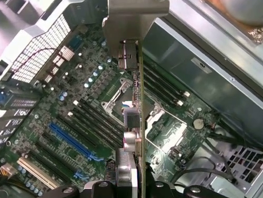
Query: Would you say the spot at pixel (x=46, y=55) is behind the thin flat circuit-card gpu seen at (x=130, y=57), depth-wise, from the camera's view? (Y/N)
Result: Y
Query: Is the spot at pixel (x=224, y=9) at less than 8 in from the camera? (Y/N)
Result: N
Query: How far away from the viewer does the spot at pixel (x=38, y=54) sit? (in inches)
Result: 11.6 in
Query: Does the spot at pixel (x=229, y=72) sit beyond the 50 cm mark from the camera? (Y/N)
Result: N
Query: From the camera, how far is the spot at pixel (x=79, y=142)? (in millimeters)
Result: 369 mm
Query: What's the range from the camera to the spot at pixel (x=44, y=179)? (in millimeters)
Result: 348 mm
